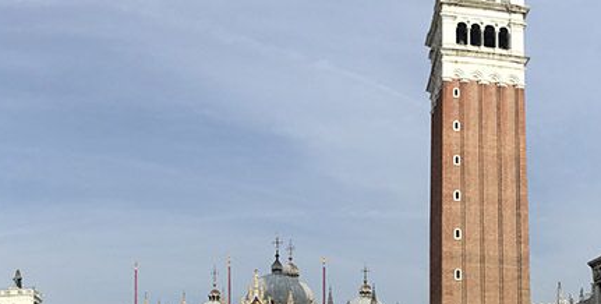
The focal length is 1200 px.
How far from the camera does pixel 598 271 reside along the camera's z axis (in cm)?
7432

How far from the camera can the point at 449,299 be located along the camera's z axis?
78.6 meters

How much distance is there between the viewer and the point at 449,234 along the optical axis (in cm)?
7923

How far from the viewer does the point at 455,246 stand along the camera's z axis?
7924 cm

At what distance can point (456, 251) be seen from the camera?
260ft

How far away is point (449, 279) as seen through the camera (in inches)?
3100
